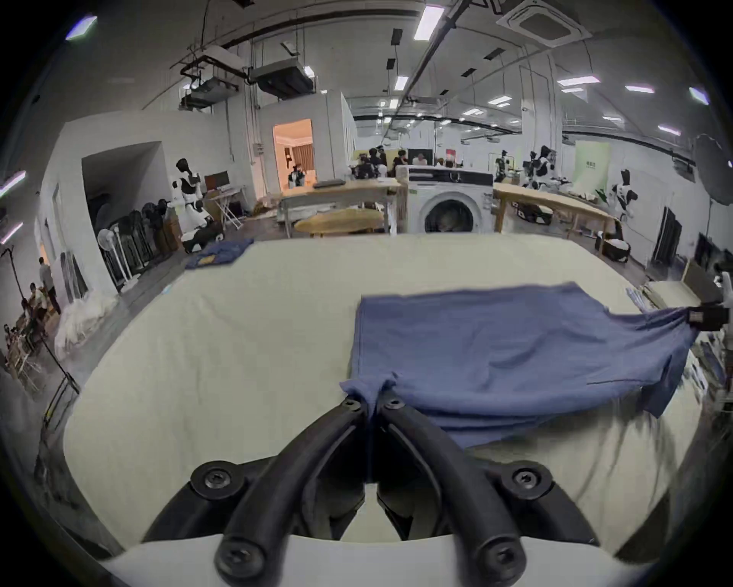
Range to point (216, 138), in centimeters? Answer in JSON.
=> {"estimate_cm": 359.2}
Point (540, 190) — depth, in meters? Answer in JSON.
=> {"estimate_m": 2.954}
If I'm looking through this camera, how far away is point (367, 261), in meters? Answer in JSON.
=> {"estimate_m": 0.672}
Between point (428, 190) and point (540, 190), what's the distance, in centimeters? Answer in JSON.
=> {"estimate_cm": 366.3}
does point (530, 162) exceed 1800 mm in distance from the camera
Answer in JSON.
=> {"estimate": true}
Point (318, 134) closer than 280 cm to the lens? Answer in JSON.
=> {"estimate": false}
